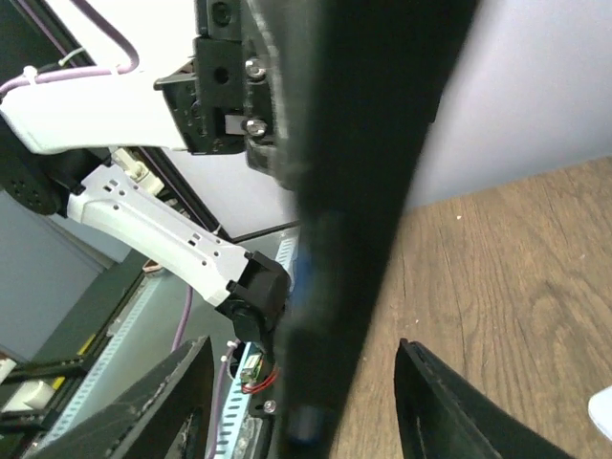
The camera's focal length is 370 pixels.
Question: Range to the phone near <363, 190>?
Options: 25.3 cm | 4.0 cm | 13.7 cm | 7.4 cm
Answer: 4.0 cm

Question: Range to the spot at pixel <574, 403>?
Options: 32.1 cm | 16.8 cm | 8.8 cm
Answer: 32.1 cm

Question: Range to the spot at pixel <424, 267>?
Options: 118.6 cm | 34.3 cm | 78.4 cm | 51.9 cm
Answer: 51.9 cm

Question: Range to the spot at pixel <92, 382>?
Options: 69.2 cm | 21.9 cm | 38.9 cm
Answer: 69.2 cm

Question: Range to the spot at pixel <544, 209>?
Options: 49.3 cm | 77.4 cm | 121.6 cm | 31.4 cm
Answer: 49.3 cm

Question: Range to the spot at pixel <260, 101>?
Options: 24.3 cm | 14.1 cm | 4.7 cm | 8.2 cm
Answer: 14.1 cm

